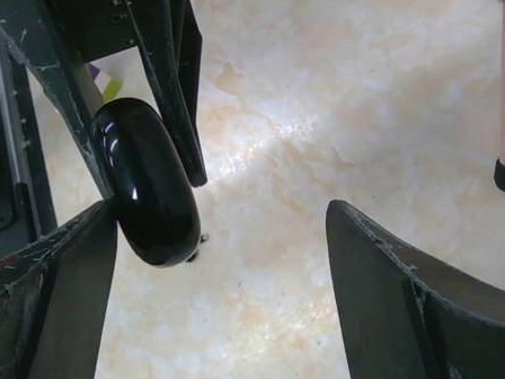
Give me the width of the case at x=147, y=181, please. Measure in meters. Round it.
~0.02 meters
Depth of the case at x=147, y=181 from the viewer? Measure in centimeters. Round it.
~14 centimeters
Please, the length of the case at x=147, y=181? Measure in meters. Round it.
~0.05 meters
